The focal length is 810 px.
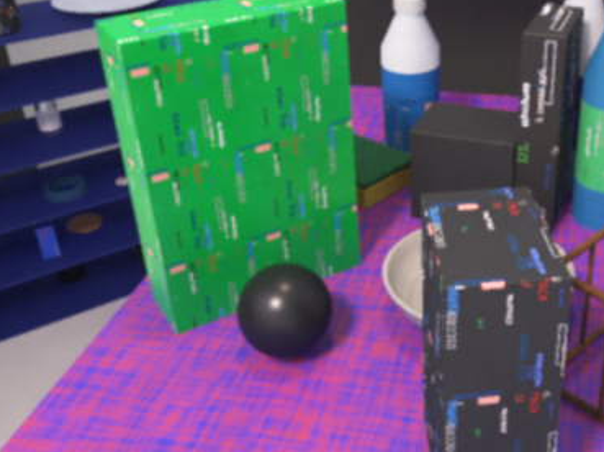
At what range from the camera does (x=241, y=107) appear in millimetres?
562

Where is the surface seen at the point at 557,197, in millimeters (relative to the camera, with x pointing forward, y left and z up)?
(683, -222, 24)

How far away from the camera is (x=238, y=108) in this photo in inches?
22.11

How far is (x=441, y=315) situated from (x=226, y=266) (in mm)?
264

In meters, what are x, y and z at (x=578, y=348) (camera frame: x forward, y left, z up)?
(0.554, -0.194, -0.087)

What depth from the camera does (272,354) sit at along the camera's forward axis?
56.6 cm

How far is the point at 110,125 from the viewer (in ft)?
7.108

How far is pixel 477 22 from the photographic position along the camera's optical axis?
1071mm

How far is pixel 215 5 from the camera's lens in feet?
1.851

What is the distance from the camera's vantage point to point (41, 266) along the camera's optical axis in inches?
85.64

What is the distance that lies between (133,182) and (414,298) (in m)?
0.221

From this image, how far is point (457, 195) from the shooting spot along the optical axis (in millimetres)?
431
